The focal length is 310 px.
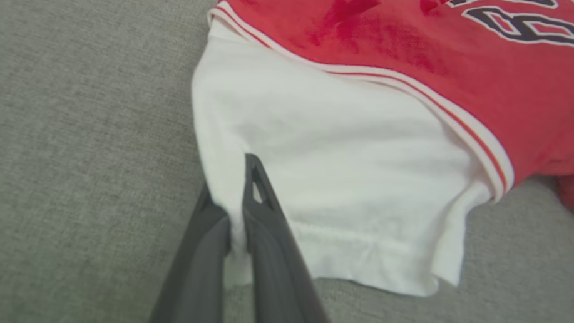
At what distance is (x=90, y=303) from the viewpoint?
8.7cm

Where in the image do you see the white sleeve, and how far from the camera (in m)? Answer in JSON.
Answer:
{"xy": [333, 177], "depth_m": 0.122}

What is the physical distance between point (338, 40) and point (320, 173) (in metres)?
0.081

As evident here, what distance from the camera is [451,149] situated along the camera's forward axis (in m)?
0.140

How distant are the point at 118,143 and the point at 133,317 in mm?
59

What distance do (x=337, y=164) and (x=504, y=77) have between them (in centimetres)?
9.9

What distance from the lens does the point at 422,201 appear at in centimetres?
13.6

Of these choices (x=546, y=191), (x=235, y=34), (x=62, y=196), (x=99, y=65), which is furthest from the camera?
(x=546, y=191)

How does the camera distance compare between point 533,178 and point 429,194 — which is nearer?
point 429,194

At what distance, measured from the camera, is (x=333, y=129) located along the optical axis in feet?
0.397

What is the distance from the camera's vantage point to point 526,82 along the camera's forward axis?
6.09 inches

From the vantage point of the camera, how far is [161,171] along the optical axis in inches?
4.30

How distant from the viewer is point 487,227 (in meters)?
0.156

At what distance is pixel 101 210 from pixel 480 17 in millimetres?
207

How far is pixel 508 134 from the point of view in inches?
5.79

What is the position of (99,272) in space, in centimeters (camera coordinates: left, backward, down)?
(5.9, -9.0, 3.5)

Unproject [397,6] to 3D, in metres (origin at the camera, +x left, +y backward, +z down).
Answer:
(-0.059, -0.168, -0.084)

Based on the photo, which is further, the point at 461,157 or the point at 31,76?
the point at 461,157
